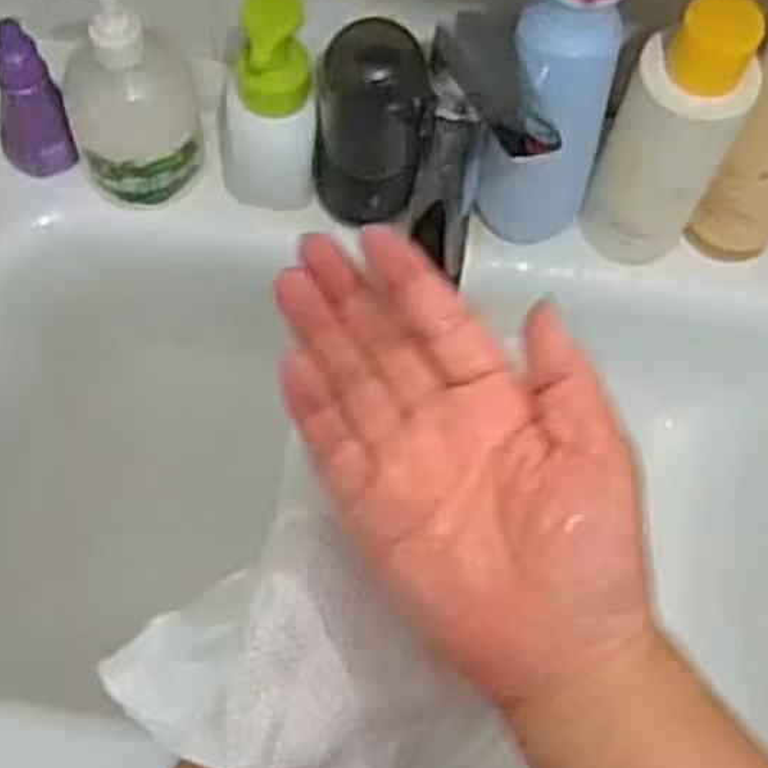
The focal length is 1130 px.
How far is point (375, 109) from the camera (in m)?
0.66
